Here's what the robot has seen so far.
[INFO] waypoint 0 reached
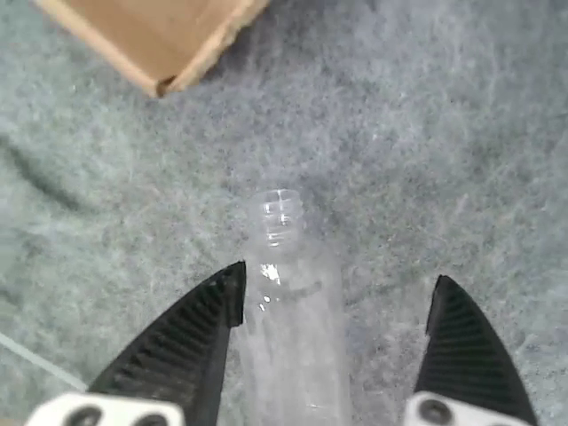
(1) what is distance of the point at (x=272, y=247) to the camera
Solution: 16.4 cm
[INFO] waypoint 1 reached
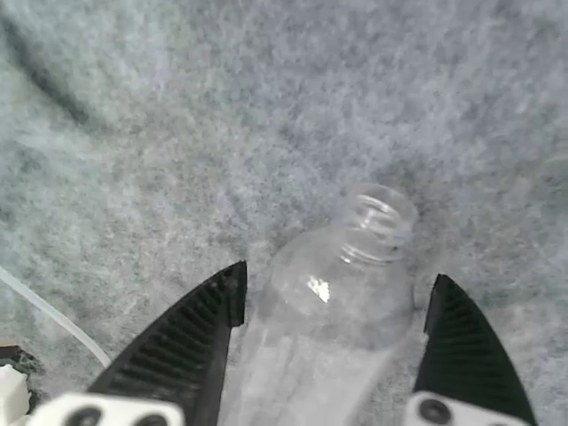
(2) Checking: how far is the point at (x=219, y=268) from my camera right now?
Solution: 13.7 cm
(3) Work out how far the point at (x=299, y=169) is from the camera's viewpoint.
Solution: 11.8 cm
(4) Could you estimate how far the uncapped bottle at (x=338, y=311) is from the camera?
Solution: 13.1 cm
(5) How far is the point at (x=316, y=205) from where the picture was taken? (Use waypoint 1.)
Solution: 12.3 cm
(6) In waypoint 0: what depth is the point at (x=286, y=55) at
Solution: 14.7 cm
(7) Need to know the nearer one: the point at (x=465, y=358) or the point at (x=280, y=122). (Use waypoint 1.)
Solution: the point at (x=465, y=358)
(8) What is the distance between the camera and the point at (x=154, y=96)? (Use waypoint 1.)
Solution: 11.2 cm
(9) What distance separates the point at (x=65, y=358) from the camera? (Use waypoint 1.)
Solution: 16.6 cm
